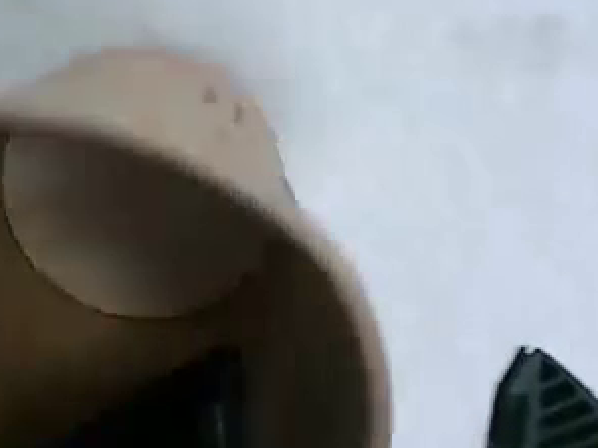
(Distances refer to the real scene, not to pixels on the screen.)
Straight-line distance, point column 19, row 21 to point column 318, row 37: 5.6 centimeters.
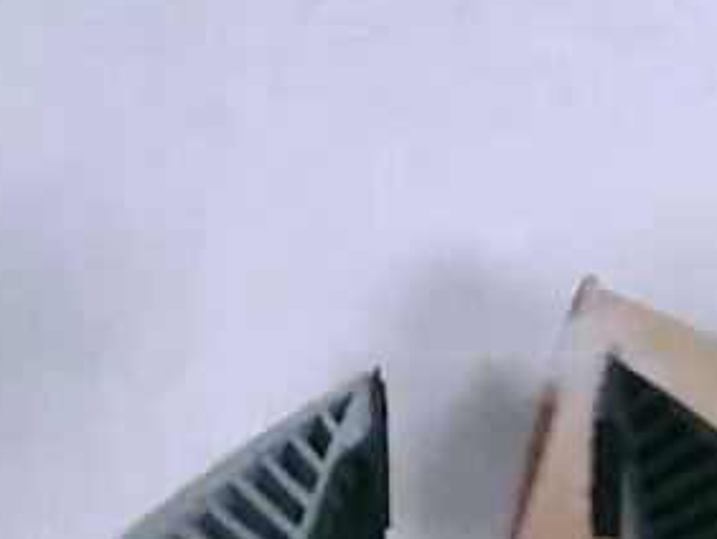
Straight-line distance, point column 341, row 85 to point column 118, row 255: 8.5 centimeters.
